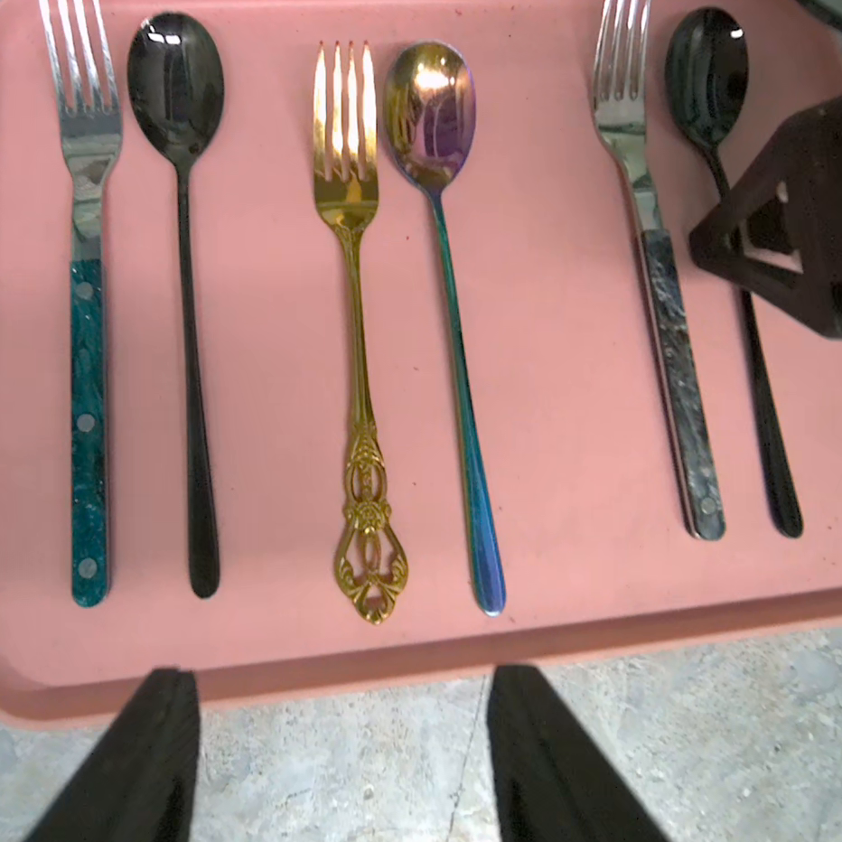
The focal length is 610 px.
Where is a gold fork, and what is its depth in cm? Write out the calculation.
Pixel: (345, 154)
Endpoints: (344, 71), (374, 623)
Size in the image = √((374 − 344)² + (623 − 71)²) = 553 px
Real size ≈ 20.7 cm
Depth = focal length × real size ÷ size in the image = 610 × 20.7 ÷ 553 = 22.8 cm
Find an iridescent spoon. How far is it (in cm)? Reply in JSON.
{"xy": [429, 90], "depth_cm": 24.1}
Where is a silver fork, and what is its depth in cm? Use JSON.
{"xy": [622, 42], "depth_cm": 28.4}
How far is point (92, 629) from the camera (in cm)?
20.7
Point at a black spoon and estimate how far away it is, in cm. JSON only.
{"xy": [706, 50], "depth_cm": 26.5}
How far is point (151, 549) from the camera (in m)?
0.21
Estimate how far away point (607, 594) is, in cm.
22.4
